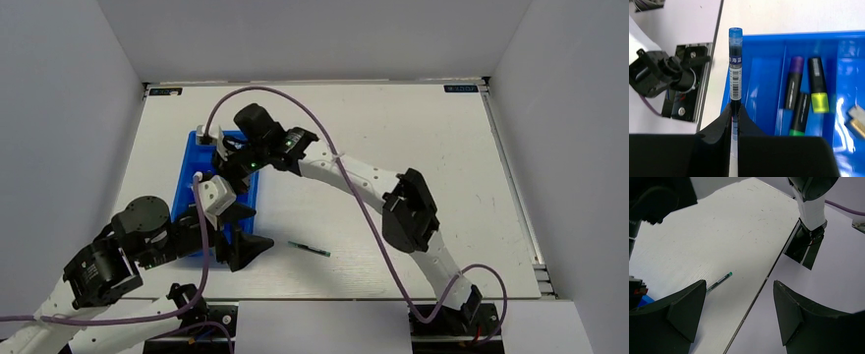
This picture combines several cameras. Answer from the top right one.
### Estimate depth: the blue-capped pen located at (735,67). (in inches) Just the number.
4.5

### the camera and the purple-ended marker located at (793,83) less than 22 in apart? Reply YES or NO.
YES.

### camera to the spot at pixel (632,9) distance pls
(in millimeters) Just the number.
583

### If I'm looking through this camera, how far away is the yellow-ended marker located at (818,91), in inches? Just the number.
11.1

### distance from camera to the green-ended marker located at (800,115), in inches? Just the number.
11.1

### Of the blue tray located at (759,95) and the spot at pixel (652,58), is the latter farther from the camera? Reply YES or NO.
NO.

